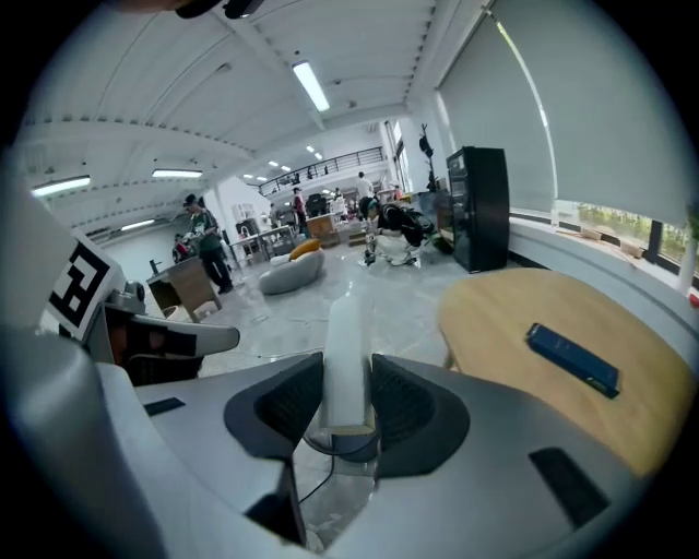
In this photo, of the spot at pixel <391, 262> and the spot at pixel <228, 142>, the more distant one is the spot at pixel <228, 142>.
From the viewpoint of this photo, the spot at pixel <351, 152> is 4.53 meters away.
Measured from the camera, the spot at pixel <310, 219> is 3.51 meters away.
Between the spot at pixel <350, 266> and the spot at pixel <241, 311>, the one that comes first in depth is the spot at pixel <241, 311>.
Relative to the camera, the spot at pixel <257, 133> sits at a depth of 2.41 meters.
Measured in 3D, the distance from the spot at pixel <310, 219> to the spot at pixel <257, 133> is 2.18 meters.
